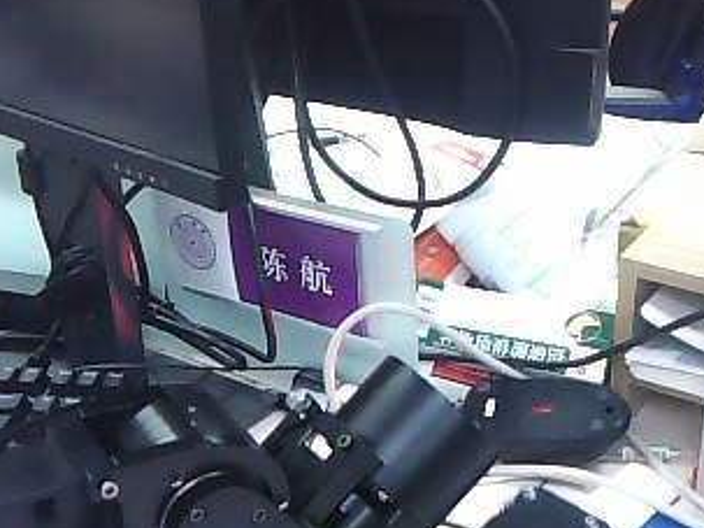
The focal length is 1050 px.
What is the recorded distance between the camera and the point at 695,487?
2.073 ft

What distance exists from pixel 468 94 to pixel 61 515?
1.566ft

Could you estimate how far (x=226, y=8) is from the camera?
462 mm

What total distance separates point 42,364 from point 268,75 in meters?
0.270

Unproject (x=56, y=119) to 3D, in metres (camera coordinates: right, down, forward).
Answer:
(-0.152, -0.074, 0.564)

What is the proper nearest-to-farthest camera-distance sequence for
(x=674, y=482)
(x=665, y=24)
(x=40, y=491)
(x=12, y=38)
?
(x=40, y=491)
(x=12, y=38)
(x=674, y=482)
(x=665, y=24)

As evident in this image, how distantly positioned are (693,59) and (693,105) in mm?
84

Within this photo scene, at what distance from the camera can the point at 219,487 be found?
0.346 metres

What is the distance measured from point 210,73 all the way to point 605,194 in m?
0.451

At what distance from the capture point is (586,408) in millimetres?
671

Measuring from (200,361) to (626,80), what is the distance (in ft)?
4.702

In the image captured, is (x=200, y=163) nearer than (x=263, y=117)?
Yes

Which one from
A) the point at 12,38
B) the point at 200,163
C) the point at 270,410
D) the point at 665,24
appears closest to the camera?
the point at 200,163

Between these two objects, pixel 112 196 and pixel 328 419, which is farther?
pixel 112 196

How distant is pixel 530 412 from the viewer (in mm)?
682

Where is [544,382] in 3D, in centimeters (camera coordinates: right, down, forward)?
(12.9, 7.9, 69.6)

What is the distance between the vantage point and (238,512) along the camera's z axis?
0.349 m

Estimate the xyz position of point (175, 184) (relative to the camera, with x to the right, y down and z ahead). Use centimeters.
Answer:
(-8.4, -3.7, 51.0)

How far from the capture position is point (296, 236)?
705 millimetres

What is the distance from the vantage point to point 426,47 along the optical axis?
0.742 meters

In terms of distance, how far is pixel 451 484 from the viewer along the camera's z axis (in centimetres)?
39.3

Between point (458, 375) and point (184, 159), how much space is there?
0.992 ft

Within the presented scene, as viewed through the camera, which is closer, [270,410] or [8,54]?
[8,54]
